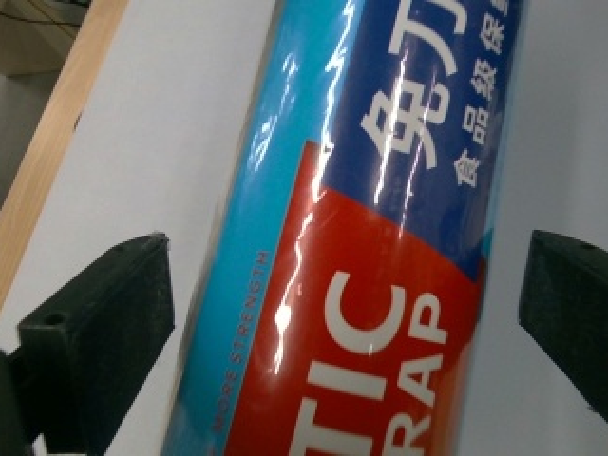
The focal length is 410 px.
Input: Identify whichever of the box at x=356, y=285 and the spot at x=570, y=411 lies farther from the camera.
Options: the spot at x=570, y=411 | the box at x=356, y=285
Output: the spot at x=570, y=411
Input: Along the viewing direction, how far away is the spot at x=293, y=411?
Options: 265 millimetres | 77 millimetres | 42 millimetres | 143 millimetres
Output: 77 millimetres
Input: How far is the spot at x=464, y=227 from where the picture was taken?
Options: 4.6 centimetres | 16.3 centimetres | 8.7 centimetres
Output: 8.7 centimetres
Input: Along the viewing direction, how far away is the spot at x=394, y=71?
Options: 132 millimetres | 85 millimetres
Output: 85 millimetres
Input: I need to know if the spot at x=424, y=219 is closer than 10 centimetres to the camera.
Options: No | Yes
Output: Yes
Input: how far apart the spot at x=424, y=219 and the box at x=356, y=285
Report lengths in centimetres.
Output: 2.0 centimetres.
